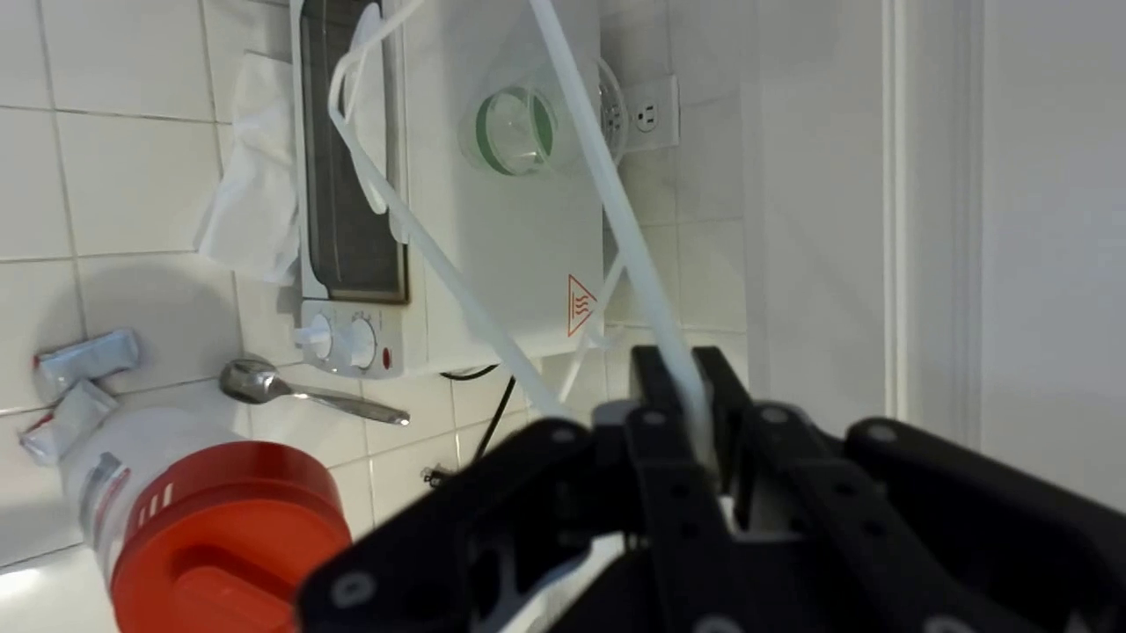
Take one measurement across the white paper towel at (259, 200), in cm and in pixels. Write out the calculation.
Real span ≈ 19.6 cm
Edges: (242, 274), (291, 66)
Span in the image = √((291 - 242)² + (274 - 66)²) = 214 px
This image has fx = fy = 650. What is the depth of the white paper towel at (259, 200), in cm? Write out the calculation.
Depth = focal length · real span / span in the image = 650 · 19.6 / 214 = 59.5 cm
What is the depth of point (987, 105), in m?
0.205
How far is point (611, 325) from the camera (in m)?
0.743
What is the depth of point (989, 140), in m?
0.206
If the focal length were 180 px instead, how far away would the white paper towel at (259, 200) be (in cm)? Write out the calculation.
Depth = focal length · real span / span in the image = 180 · 19.6 / 214 = 16.5 cm
